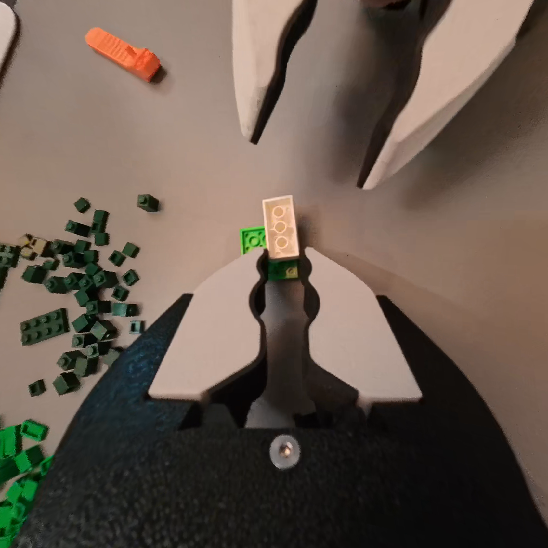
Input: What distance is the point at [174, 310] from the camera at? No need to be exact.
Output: about 0.09 metres
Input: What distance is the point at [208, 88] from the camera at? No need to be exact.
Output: about 0.18 metres
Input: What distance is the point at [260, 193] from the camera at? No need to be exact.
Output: about 0.16 metres
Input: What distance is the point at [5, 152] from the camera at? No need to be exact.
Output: about 0.21 metres
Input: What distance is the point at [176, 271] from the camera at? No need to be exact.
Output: about 0.17 metres
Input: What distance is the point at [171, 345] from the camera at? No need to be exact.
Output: about 0.08 metres
